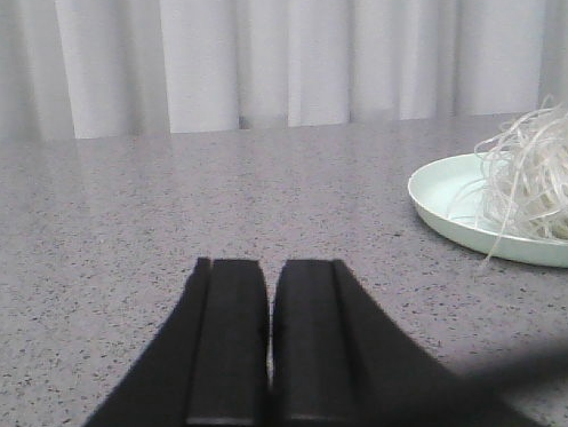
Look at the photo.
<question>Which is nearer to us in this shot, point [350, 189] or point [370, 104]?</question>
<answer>Point [350, 189]</answer>
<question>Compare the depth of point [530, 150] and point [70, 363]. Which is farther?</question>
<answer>Point [530, 150]</answer>
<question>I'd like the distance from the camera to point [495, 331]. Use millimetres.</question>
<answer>287mm</answer>
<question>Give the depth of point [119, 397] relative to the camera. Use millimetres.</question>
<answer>74mm</answer>
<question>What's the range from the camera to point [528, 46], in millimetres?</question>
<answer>693mm</answer>
